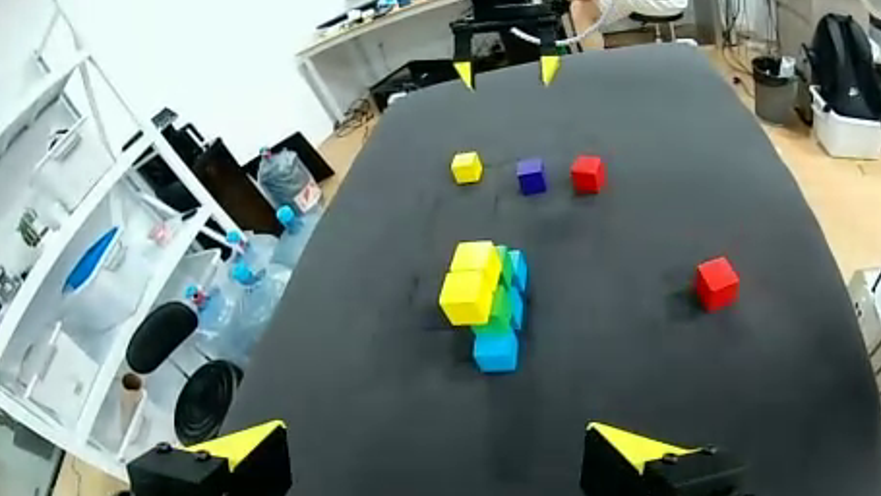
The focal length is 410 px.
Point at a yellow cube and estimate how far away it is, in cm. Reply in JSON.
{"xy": [467, 295], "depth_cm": 30.3}
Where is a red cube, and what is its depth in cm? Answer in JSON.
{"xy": [717, 285], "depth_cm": 27.8}
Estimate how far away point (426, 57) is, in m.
3.077
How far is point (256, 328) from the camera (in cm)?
128.5
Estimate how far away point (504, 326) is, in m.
0.331
